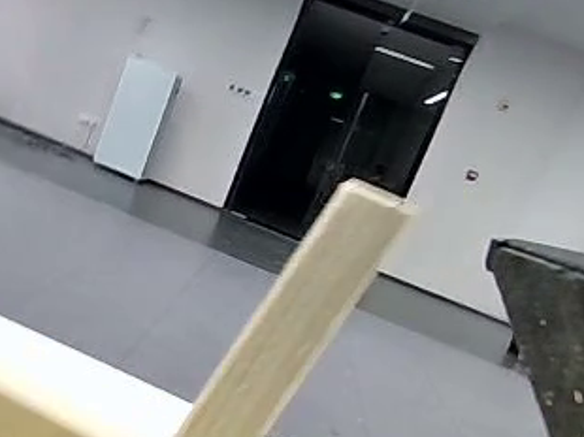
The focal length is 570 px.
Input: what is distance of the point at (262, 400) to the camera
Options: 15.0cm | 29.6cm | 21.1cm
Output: 15.0cm
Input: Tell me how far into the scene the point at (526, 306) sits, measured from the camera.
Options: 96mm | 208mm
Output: 96mm
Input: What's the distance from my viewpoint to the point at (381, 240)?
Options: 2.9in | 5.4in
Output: 5.4in
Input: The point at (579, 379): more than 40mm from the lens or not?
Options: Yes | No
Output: Yes
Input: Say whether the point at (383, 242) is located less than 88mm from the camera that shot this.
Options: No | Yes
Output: No
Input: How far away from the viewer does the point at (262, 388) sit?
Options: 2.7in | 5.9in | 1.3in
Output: 5.9in
